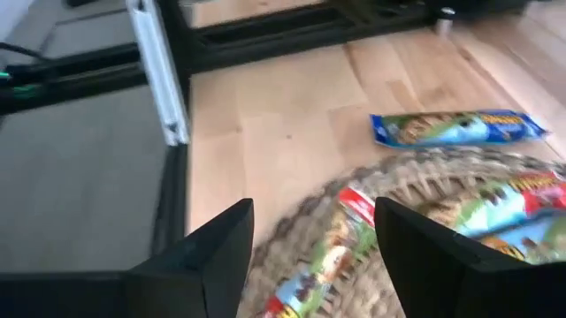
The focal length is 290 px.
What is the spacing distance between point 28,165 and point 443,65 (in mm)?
462

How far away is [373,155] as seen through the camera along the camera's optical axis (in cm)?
25.3

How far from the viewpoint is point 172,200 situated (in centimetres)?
25.6

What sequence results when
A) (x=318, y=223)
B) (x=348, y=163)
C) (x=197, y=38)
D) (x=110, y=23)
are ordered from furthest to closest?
(x=110, y=23)
(x=197, y=38)
(x=348, y=163)
(x=318, y=223)

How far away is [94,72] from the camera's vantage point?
0.368 metres

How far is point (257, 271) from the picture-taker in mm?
200

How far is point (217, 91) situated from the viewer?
338 mm

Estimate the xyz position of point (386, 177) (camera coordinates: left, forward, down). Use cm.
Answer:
(-8.2, 22.9, 1.3)

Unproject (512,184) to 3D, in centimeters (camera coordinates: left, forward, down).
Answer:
(-15.6, 19.5, 1.6)

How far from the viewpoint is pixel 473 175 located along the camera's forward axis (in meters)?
0.221

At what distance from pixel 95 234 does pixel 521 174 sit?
0.340 m

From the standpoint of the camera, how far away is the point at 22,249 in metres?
0.246

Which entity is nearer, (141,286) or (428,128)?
(141,286)

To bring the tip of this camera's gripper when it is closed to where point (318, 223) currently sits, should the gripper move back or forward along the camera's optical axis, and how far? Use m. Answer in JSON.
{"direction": "forward", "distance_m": 0.104}

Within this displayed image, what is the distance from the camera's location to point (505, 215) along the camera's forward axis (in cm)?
17.9

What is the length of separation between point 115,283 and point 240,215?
2.05 inches

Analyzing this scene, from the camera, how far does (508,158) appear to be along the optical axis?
227mm

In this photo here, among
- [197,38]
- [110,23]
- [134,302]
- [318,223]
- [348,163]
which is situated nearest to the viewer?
[134,302]

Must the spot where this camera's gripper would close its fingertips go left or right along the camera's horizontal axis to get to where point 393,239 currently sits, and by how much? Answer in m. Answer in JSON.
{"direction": "right", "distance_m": 0.023}

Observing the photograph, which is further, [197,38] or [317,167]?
[197,38]

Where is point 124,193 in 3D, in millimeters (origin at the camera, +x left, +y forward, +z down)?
(149, 268, 30)

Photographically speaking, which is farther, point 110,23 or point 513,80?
point 110,23

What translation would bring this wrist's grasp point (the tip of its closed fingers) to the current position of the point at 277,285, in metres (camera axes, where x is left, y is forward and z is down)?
(0.015, 0.083, 0.065)

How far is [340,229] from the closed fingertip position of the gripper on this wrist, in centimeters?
10.9

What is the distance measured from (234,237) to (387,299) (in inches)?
5.74

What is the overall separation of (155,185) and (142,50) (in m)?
0.133

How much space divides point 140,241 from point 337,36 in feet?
1.023
